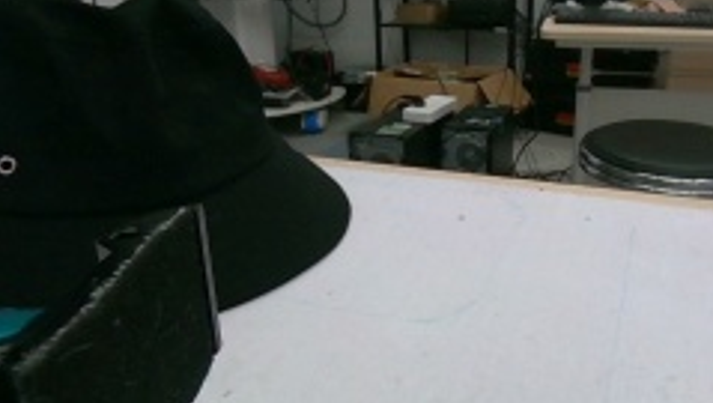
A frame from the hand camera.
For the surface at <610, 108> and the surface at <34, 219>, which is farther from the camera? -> the surface at <610, 108>
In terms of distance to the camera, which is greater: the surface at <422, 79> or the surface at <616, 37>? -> the surface at <422, 79>
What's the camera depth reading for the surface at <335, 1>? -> roughly 3.7 m
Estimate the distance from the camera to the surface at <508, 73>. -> roughly 2.9 m
